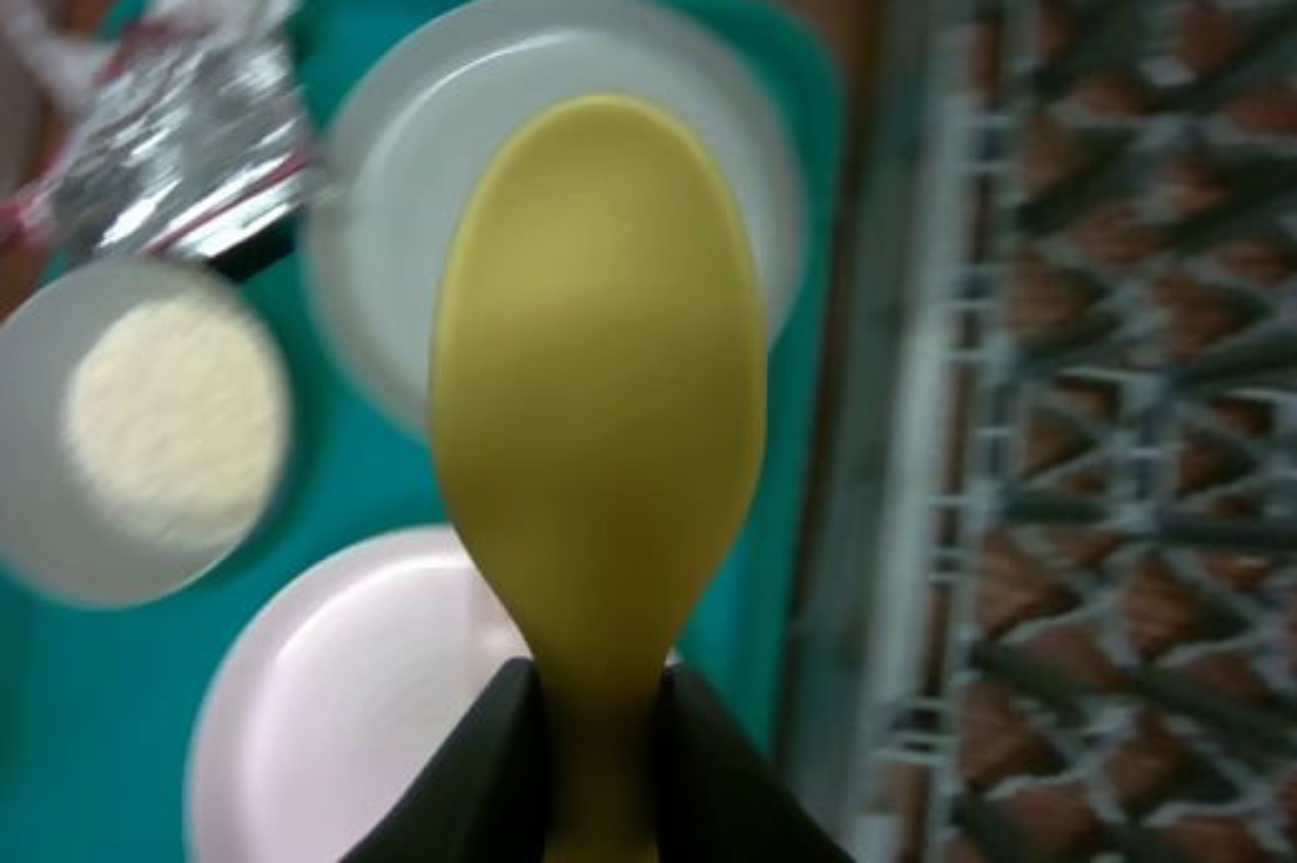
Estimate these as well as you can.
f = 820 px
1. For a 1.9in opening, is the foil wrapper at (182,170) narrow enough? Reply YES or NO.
NO.
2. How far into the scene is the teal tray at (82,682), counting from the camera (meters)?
Close to 0.321m.
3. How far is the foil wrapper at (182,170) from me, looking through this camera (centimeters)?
I'd estimate 29.1cm.
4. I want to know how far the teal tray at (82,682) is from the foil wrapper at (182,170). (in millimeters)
I get 204mm.
